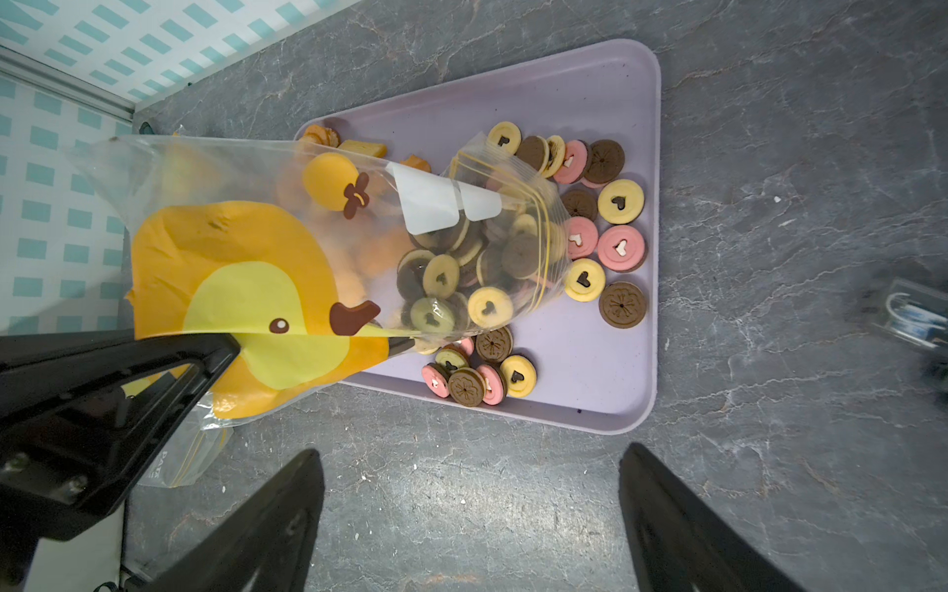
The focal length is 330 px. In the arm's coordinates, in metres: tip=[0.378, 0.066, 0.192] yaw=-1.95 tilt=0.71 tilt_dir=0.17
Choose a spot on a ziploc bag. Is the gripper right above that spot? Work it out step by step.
Ziploc bag: pixel (321, 251)
Going straight down, the gripper lands at: (563, 385)
Offset right in the image ≈ -0.083 m
Offset up in the image ≈ 0.073 m
Image right, in the arm's axes = (cos(yaw), sin(yaw)) = (cos(-1.95), sin(-1.95)) = (-0.370, -0.929)
Image up, in the arm's axes = (-sin(yaw), cos(yaw)) = (0.929, -0.370)
Move = offset right × image right + offset up × image up = -0.083 × (-0.370, -0.929) + 0.073 × (0.929, -0.370) = (0.099, 0.050) m
New position = tip + move = (0.378, 0.066) + (0.099, 0.050) = (0.477, 0.116) m
Distance to move = √(0.099² + 0.050²) = 0.111 m
Lined up (within 0.02 m)? 0.111 ≥ 0.02, so no
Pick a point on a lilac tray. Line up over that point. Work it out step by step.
Lilac tray: pixel (587, 93)
Going straight down, the gripper lands at: (563, 385)
Offset right in the image ≈ 0.027 m
Offset up in the image ≈ 0.215 m
Image right, in the arm's axes = (cos(yaw), sin(yaw)) = (cos(-1.95), sin(-1.95)) = (-0.370, -0.929)
Image up, in the arm's axes = (-sin(yaw), cos(yaw)) = (0.929, -0.370)
Move = offset right × image right + offset up × image up = 0.027 × (-0.370, -0.929) + 0.215 × (0.929, -0.370) = (0.190, -0.105) m
New position = tip + move = (0.378, 0.066) + (0.190, -0.105) = (0.568, -0.039) m
Distance to move = √(0.190² + (-0.105)²) = 0.217 m
Lined up before moving (within 0.02 m)? 0.217 ≥ 0.02, so no
